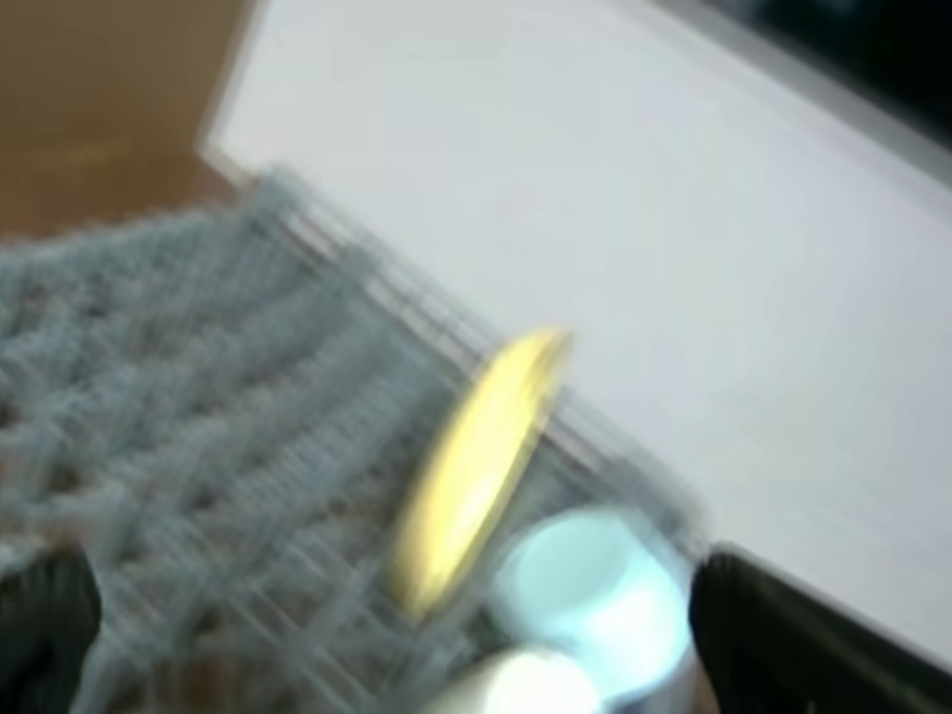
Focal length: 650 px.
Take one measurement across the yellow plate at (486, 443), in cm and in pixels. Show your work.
Real span ≈ 16.6 cm
Edge pixels: (403, 609), (542, 332)
Span in pixels = √((542 − 403)² + (609 − 332)²) = 310 px
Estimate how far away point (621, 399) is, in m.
0.634
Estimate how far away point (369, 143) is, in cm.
66.7
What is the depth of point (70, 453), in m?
0.379
